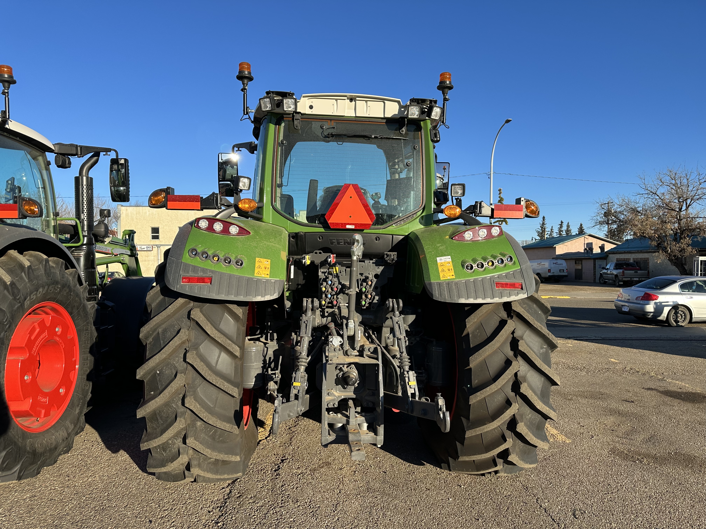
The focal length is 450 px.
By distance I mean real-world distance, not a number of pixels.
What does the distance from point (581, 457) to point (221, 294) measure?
3076 millimetres

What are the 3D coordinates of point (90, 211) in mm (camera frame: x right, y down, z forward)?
(-2851, -572, 4855)

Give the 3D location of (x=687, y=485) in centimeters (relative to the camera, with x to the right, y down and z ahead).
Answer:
(234, 155, 312)

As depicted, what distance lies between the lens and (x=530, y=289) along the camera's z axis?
117 inches

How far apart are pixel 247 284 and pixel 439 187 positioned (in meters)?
2.24

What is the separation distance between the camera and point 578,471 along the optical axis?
331 centimetres

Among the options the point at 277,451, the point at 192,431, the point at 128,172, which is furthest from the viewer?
the point at 128,172

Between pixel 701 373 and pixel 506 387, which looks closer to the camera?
pixel 506 387

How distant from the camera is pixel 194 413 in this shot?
275 cm

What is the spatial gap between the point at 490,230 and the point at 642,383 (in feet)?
14.2

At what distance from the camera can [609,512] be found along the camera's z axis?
2.77 meters

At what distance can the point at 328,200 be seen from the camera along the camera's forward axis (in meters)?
3.71

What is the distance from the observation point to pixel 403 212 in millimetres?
3807

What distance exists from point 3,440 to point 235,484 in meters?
1.41

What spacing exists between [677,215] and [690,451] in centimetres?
3191

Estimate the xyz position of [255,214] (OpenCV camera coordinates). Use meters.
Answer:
(-0.82, -0.42, 3.76)

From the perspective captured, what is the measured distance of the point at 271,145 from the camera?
374 cm

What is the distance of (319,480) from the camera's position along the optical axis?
10.2 feet

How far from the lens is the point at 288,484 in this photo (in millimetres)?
3035

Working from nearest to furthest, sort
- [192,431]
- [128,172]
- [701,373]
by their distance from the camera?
[192,431], [128,172], [701,373]

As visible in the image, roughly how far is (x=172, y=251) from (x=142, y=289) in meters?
2.52

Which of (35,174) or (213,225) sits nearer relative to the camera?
(213,225)
